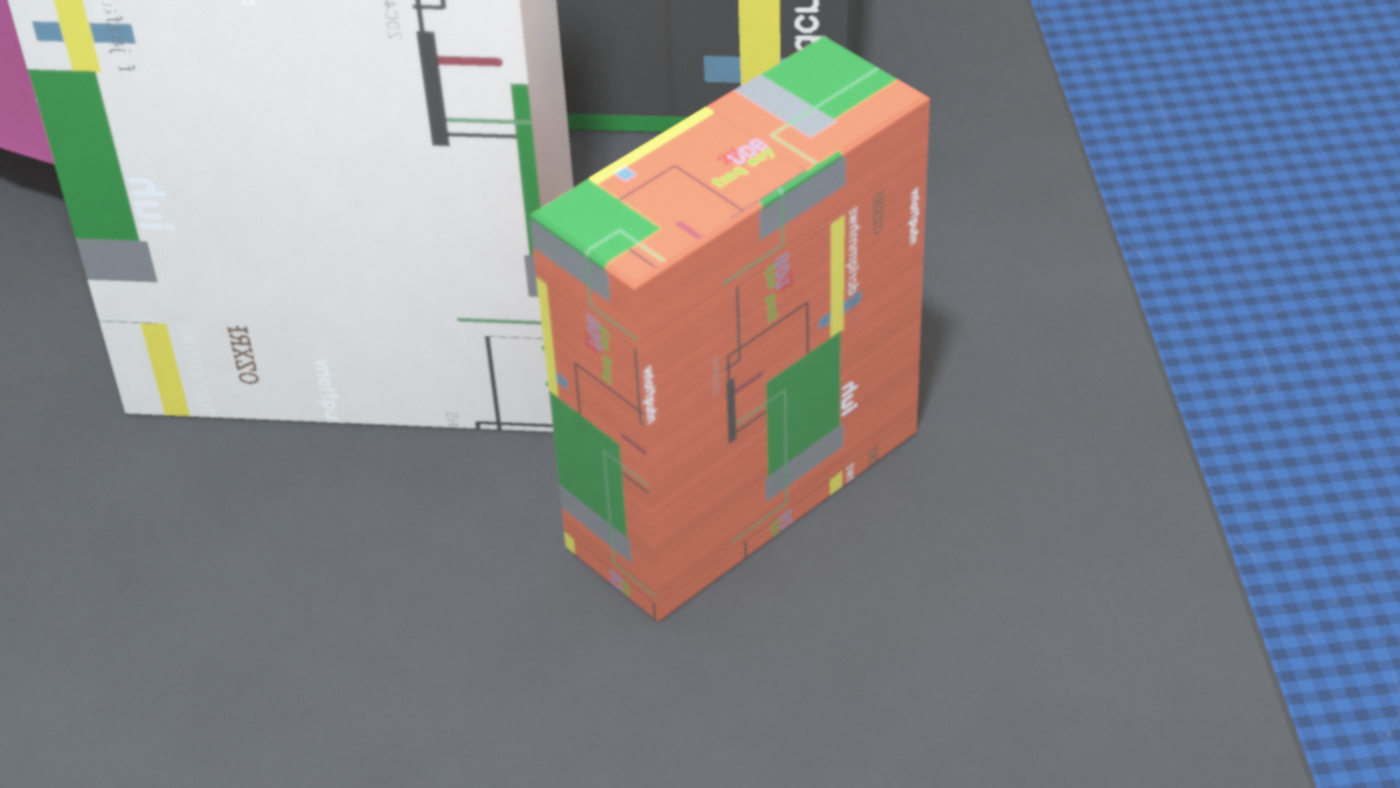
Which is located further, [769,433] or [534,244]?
[769,433]

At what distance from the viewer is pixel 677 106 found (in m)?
0.58

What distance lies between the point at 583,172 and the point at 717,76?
39 mm

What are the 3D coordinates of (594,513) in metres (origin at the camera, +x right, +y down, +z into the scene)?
(-0.021, 0.023, 0.475)

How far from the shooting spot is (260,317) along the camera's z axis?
0.50 m

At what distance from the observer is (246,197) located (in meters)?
0.48

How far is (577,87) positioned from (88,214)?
138 mm

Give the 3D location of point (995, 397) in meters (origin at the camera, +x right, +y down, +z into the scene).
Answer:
(0.063, 0.001, 0.521)

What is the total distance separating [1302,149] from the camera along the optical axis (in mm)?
1713

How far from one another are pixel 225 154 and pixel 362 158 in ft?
0.09

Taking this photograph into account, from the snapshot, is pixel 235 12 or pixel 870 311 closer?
pixel 235 12

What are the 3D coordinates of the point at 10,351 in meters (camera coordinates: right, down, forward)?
(-0.154, -0.009, 0.542)

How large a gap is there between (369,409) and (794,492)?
3.74 inches

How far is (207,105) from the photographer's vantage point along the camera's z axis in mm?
463

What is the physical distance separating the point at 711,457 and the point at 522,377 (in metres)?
0.06

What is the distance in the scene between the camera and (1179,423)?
0.51 m

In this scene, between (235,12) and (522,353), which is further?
(522,353)

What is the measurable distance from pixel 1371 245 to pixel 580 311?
129.6 cm

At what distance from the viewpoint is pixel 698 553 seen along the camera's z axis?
47.6 cm

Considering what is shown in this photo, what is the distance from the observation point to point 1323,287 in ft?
5.29

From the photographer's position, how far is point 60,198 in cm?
58.0
